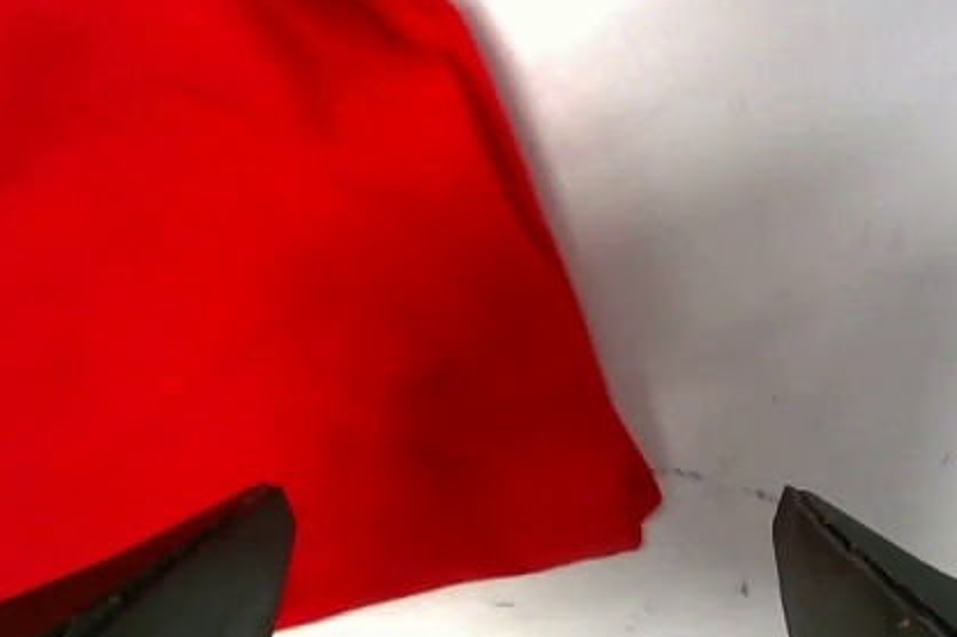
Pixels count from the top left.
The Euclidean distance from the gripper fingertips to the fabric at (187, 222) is 83 mm.
